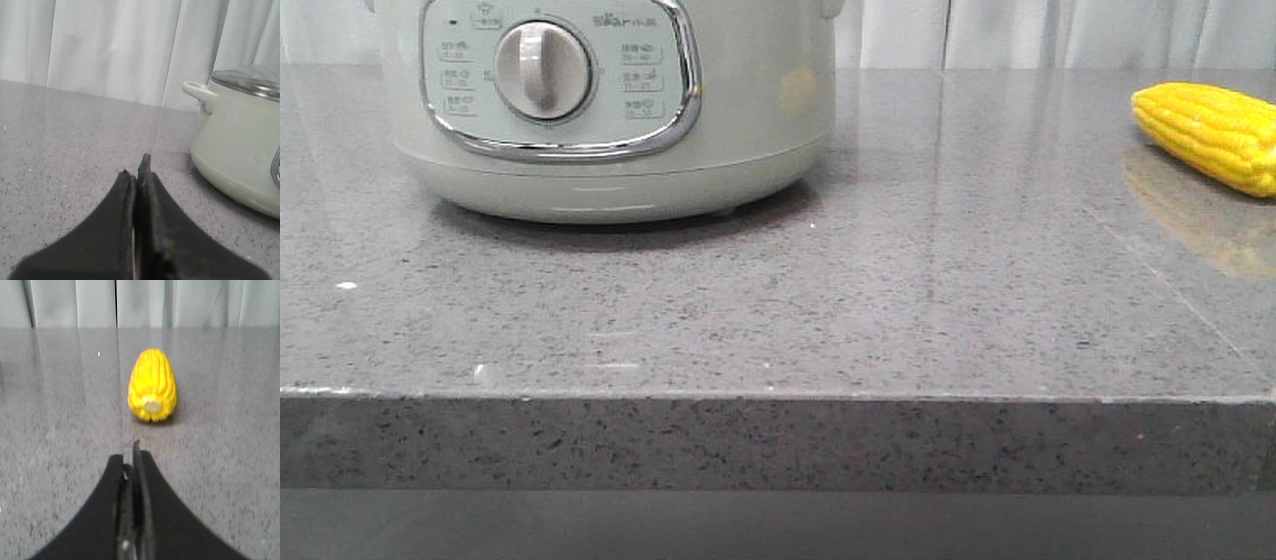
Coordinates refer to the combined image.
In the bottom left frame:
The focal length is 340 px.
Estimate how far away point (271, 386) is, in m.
0.44
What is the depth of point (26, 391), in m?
0.45
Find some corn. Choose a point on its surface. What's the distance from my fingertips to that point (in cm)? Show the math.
Where the fingertips would meet: pixel (133, 479), depth: about 11.7 cm
Corn: pixel (152, 385), depth: about 34.2 cm
Forward = object depth - fingertip depth = 34.2 - 11.7 = 22.5 cm
Right of the fingertips: about 2.5 cm
Down from the fingertips: about -3.2 cm
Total distance = sqrt(forward^2 + right^2 + down^2) = sqrt(22.5^2 + 2.5^2 + (-3.2)^2) = 22.9 cm
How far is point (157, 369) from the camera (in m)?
0.38
